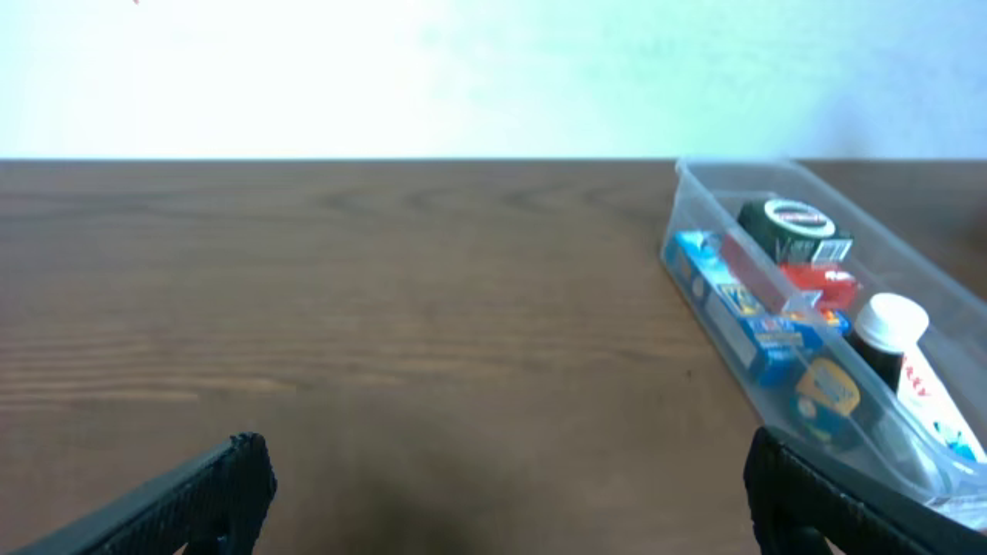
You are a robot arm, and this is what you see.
Test item: indicate whether the container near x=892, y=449 is located left or right of the gripper.
Right

What distance along the pointing axis separates the jaws from the container?
120 millimeters

